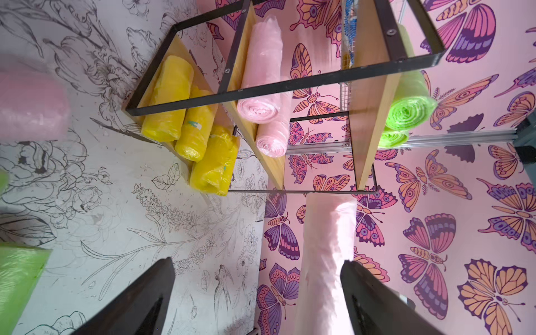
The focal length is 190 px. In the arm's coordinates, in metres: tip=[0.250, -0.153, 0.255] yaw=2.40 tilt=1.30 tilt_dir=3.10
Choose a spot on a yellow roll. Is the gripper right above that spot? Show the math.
Yellow roll: at (160, 128)
Spot straight below the gripper: (41, 244)
Gap right in the image ≈ 0.100 m
Gap up in the image ≈ 0.134 m
Image right, in the arm's axes = (cos(yaw), sin(yaw)) = (cos(2.40), sin(2.40)) = (-0.737, 0.675)
Image up, in the arm's axes = (-sin(yaw), cos(yaw)) = (-0.675, -0.737)
Move = gap right × image right + gap up × image up = 0.100 × (-0.737, 0.675) + 0.134 × (-0.675, -0.737) = (-0.164, -0.031) m
Target = tip + move = (0.250, -0.153) + (-0.164, -0.031) = (0.086, -0.184) m
Length of the move = √((-0.164)² + (-0.031)²) = 0.167 m
Lined up (within 0.02 m)? 0.167 ≥ 0.02, so no
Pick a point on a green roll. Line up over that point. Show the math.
Green roll: at (412, 108)
Spot straight below the gripper: (41, 244)
Gap right in the image ≈ 0.142 m
Gap up in the image ≈ 0.128 m
Image right, in the arm's axes = (cos(yaw), sin(yaw)) = (cos(2.40), sin(2.40)) = (-0.737, 0.675)
Image up, in the arm's axes = (-sin(yaw), cos(yaw)) = (-0.675, -0.737)
Move = gap right × image right + gap up × image up = 0.142 × (-0.737, 0.675) + 0.128 × (-0.675, -0.737) = (-0.191, 0.002) m
Target = tip + move = (0.250, -0.153) + (-0.191, 0.002) = (0.059, -0.151) m
Length of the move = √((-0.191)² + 0.002²) = 0.191 m
Lined up before the move (within 0.02 m)? 0.191 ≥ 0.02, so no
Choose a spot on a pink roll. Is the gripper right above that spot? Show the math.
Pink roll: at (257, 109)
Spot straight below the gripper: (41, 244)
Gap right in the image ≈ 0.112 m
Gap up in the image ≈ 0.142 m
Image right, in the arm's axes = (cos(yaw), sin(yaw)) = (cos(2.40), sin(2.40)) = (-0.737, 0.675)
Image up, in the arm's axes = (-sin(yaw), cos(yaw)) = (-0.675, -0.737)
Move = gap right × image right + gap up × image up = 0.112 × (-0.737, 0.675) + 0.142 × (-0.675, -0.737) = (-0.178, -0.029) m
Target = tip + move = (0.250, -0.153) + (-0.178, -0.029) = (0.072, -0.182) m
Length of the move = √((-0.178)² + (-0.029)²) = 0.180 m
Lined up (within 0.02 m)? 0.180 ≥ 0.02, so no
